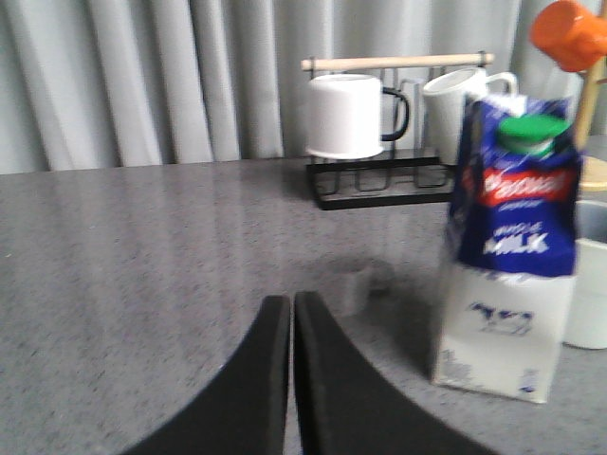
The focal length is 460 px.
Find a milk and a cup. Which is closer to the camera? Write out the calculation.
Milk: at (511, 257), depth ≈ 27.5 cm
Cup: at (588, 285), depth ≈ 35.2 cm
Compare the depths: 27.5 < 35.2
Closer: milk
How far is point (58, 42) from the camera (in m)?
0.647
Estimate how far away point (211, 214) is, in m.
0.576
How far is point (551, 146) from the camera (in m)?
0.259
